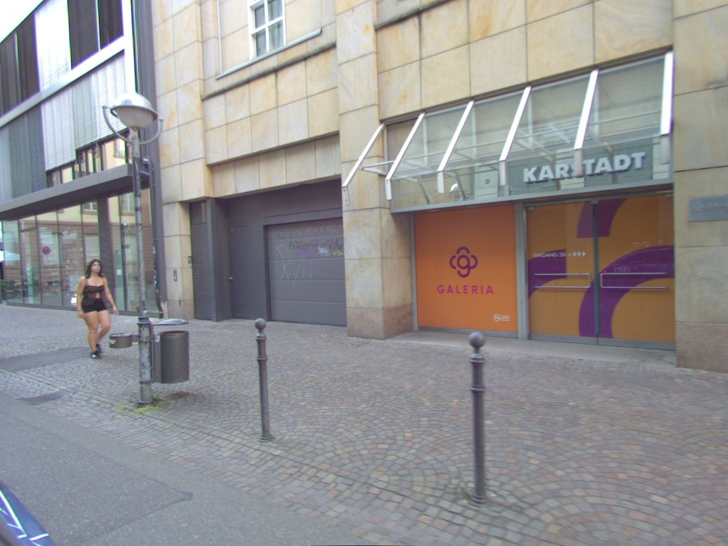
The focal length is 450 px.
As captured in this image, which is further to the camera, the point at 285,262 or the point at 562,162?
the point at 285,262

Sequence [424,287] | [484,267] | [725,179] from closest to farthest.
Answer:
[725,179], [484,267], [424,287]

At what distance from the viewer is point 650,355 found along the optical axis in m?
6.53

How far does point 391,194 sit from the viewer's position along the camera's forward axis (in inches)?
264

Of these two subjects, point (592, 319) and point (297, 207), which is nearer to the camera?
point (592, 319)

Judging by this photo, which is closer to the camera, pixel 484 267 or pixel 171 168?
pixel 484 267

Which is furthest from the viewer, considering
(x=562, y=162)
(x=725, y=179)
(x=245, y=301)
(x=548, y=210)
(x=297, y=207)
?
(x=245, y=301)

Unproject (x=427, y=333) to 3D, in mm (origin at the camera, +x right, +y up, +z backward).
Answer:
(1218, -1132, -8740)

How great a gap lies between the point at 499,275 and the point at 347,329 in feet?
10.7

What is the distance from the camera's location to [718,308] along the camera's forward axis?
17.5 ft

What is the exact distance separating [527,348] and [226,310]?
7648mm

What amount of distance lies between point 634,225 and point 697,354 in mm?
2031

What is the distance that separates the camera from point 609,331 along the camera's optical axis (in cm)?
700

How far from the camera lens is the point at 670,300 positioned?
6.54 metres

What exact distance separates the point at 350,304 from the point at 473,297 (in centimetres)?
230

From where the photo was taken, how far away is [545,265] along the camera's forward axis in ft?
24.7

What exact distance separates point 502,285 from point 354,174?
3.31 m

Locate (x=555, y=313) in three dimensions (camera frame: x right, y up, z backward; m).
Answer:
(3.14, -0.64, -7.46)

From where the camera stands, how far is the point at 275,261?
1100cm

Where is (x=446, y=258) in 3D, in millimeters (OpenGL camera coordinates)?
(1544, 261, -8560)

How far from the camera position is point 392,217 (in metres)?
8.36

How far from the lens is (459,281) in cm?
841

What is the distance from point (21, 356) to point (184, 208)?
507 centimetres
